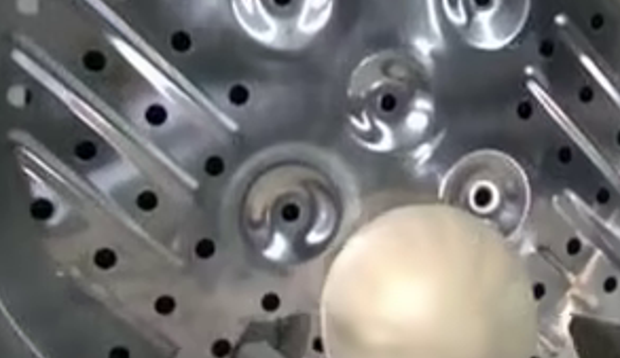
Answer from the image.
Q1. Give me the range from the camera to the surface at (223,236). A rough figure will do.
A1. around 24 cm

Q2. Give the 3D distance separating the bun at (428,303) and the surface at (223,236). A rough figure will do.
A2. around 7 cm

Q3. Judging from the image, how far is the surface at (511,77) from the surface at (193,77)? A rough figure will do.
A3. around 11 cm

Q4. Estimate the camera's range to the bun at (428,303). A rough figure will do.
A4. around 24 cm

Q5. Measure the surface at (9,164) to the surface at (462,104), straight line. A rough figure will do.
A5. around 15 cm

Q6. Say the depth of the surface at (604,202). A rough figure will do.
A6. around 27 cm

Q7. Compute the depth of the surface at (9,185) in camera coordinates. A rough figure will do.
A7. around 23 cm

Q8. I want to know how far the surface at (193,77) is from the camera. A rough figure will do.
A8. around 23 cm

